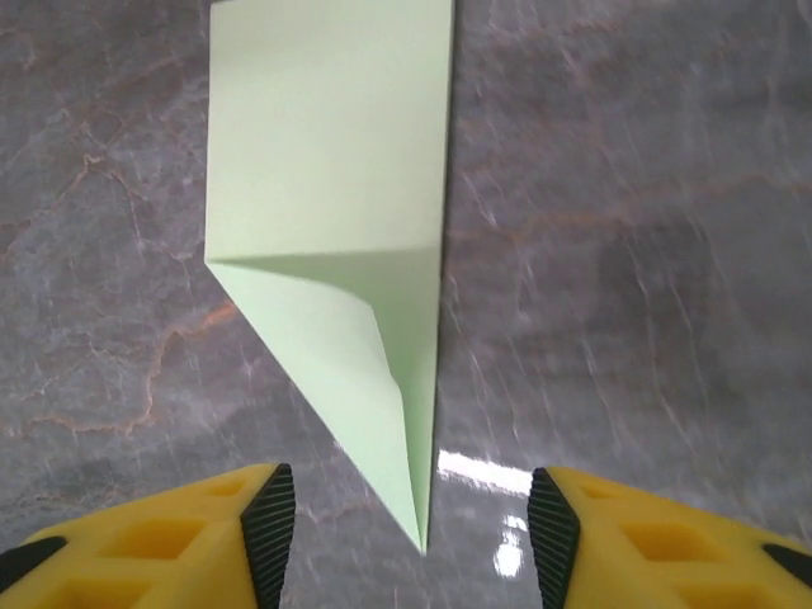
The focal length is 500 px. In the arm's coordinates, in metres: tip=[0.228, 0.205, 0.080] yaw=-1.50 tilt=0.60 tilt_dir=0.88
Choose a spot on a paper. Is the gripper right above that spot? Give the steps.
Paper: at (327, 107)
Spot straight below the gripper: (509, 403)
Offset right in the image ≈ -0.065 m
Offset up in the image ≈ 0.099 m
Image right, in the arm's axes = (cos(yaw), sin(yaw)) = (cos(-1.50), sin(-1.50)) = (0.071, -0.997)
Image up, in the arm's axes = (-sin(yaw), cos(yaw)) = (0.997, 0.071)
Move = offset right · image right + offset up · image up = -0.065 · (0.071, -0.997) + 0.099 · (0.997, 0.071) = (0.094, 0.072) m
Goal = tip + move = (0.228, 0.205) + (0.094, 0.072) = (0.322, 0.277) m
Length of the move = √(0.094² + 0.072²) = 0.118 m
Lined up (within 0.02 m)? 0.118 ≥ 0.02, so no
